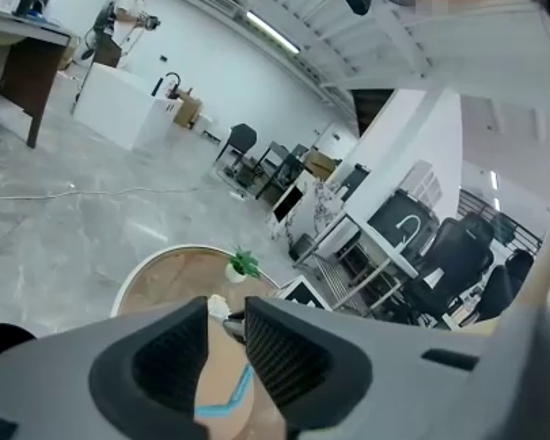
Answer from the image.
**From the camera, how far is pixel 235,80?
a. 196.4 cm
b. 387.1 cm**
b

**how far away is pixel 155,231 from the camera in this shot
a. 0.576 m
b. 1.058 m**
b

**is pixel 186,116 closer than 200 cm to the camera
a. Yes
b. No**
b

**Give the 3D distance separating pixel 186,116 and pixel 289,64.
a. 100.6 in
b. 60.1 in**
a

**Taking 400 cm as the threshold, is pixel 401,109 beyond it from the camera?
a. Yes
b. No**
b

